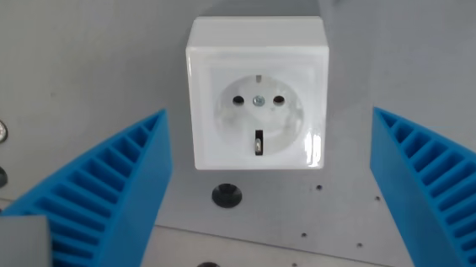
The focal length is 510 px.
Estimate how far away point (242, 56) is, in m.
0.215
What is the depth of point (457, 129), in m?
0.284
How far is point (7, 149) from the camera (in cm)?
28.9
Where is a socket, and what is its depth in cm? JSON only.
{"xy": [258, 70], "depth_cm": 21.6}
